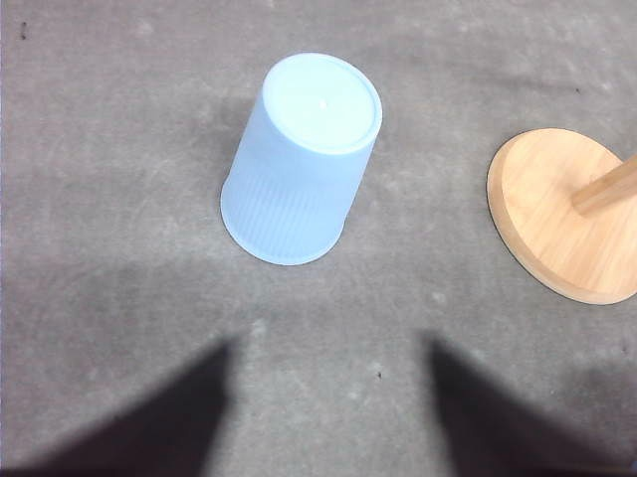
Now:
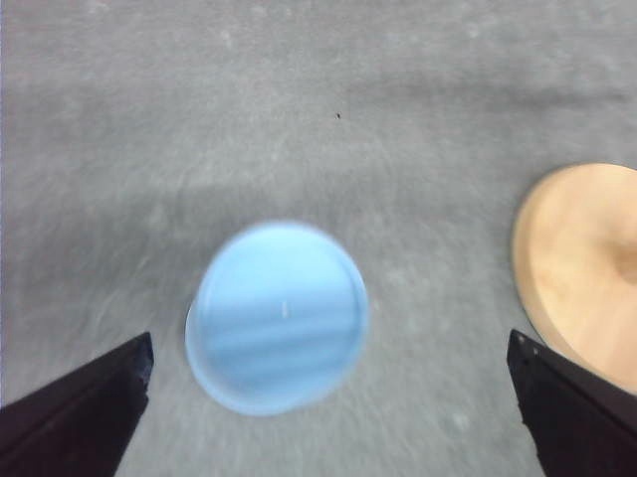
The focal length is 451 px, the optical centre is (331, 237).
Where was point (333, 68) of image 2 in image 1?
[352, 34]
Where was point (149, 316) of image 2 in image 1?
[194, 180]
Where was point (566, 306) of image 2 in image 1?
[529, 223]
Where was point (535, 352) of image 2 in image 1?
on the gripper
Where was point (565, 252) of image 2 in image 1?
[530, 185]
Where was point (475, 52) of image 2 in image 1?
[463, 41]
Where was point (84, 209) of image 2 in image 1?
[149, 97]
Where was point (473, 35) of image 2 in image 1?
[463, 29]
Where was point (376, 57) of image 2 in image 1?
[386, 32]
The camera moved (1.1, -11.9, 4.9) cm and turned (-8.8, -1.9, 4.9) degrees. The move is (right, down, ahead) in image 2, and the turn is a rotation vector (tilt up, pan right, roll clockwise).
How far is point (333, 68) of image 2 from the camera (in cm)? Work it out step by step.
Match in image 1: (352, 34)
Lens distortion: small
Corrected for the turn = (352, 34) rotated by (8.8, 1.9, -4.9) degrees = (347, -58)
Disparity in y = -58 - 68 = -126 px
Pixels from centre = -58 - 237 = -295 px
Depth = (focal length × move down - pixels from centre × move ahead) / disparity = (451 × (-11.9) - (-295) × 4.9) / (-126) = (-5366.9 - (-1445.5)) / (-126) = -3921.4 / (-126) = 31.1 cm
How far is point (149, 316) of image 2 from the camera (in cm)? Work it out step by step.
Match in image 1: (194, 180)
Lens distortion: small
Corrected for the turn = (194, 180) rotated by (8.8, 1.9, -4.9) degrees = (199, 120)
Disparity in y = 120 - 316 = -196 px
Pixels from centre = 120 - 237 = -117 px
Depth = (focal length × move down - pixels from centre × move ahead) / disparity = (451 × (-11.9) - (-117) × 4.9) / (-196) = (-5366.9 - (-573.3)) / (-196) = -4793.6 / (-196) = 24.5 cm
